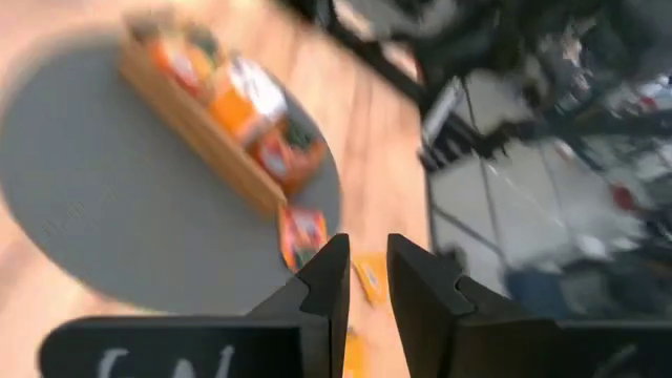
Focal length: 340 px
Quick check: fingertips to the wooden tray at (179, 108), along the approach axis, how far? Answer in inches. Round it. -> 11 in.
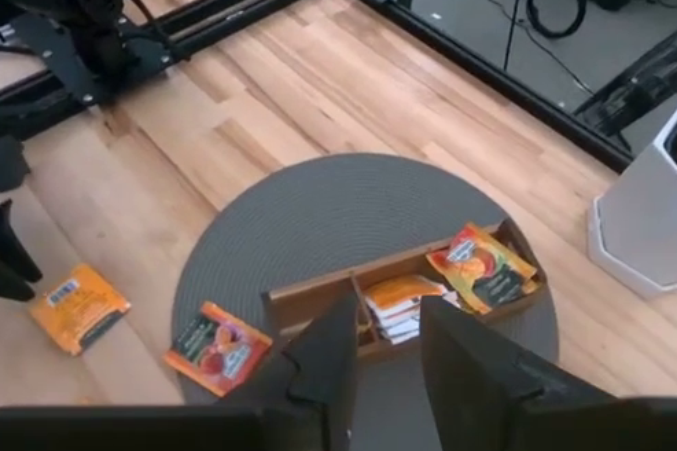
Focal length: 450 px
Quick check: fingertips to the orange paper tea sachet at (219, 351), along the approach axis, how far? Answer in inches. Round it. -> 10 in.
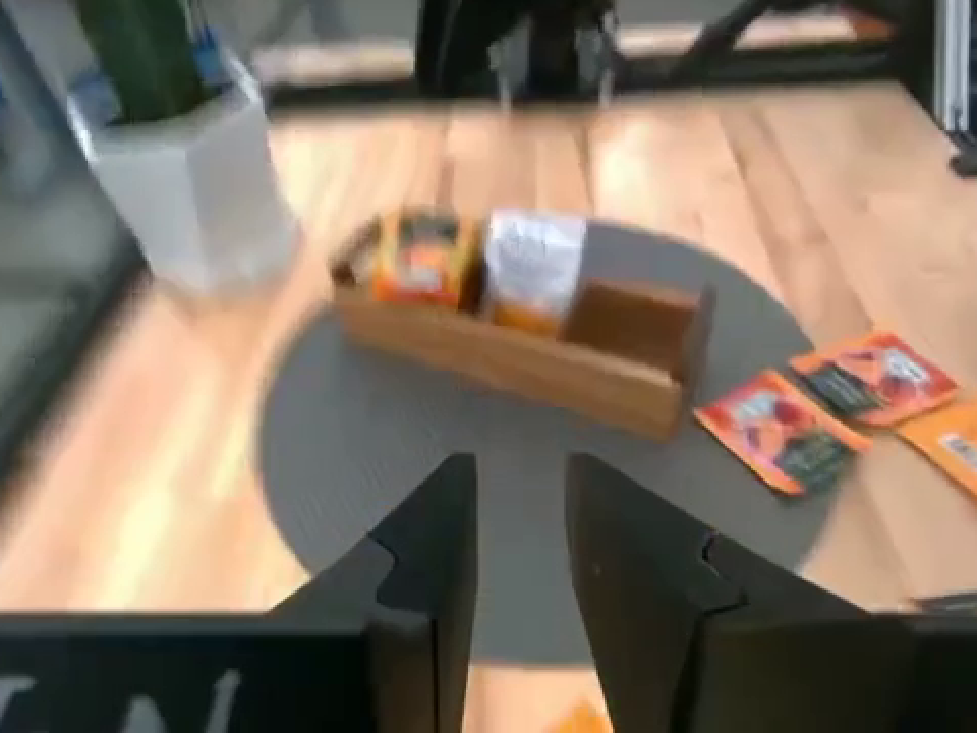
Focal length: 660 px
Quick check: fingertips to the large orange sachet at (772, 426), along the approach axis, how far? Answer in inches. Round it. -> 10 in.
